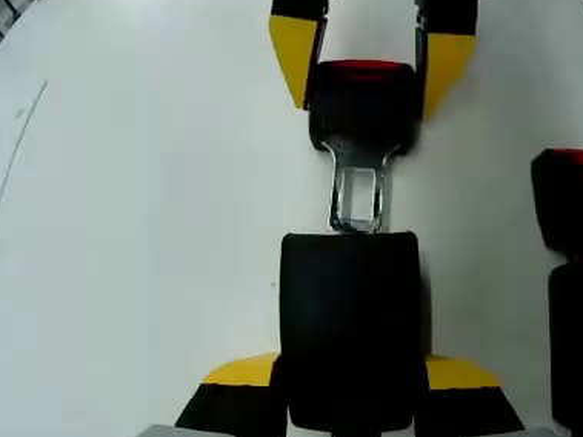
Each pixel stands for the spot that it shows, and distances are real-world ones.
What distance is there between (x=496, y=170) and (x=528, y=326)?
0.079 metres

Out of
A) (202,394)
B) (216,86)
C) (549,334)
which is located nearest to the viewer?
(202,394)

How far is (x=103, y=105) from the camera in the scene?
0.727ft

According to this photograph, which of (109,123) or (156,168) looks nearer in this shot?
(156,168)

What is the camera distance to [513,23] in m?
0.162

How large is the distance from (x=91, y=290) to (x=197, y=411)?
5.48 inches

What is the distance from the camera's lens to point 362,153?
138mm

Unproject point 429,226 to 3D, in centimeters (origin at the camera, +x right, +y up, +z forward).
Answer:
(6.2, -0.4, 13.7)

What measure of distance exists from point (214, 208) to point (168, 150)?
55mm

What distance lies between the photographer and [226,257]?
15.6cm

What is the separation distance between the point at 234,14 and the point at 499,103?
8.00 inches

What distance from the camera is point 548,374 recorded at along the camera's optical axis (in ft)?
0.333

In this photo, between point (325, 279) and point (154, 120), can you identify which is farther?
point (154, 120)

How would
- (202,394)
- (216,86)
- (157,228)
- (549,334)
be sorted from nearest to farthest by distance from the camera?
(202,394), (549,334), (157,228), (216,86)

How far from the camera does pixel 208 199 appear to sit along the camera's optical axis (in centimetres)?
16.8

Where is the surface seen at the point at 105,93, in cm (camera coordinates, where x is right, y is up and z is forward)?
(-16.0, 9.9, 22.7)

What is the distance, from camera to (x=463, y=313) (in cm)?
12.2

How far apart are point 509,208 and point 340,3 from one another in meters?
0.181

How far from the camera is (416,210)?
14.1 centimetres

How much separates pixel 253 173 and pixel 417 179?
8.3 cm

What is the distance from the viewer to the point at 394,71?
13.2 cm

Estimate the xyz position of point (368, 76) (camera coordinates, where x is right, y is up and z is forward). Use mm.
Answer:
(33, 64, 134)

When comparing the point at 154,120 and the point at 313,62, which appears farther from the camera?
the point at 154,120
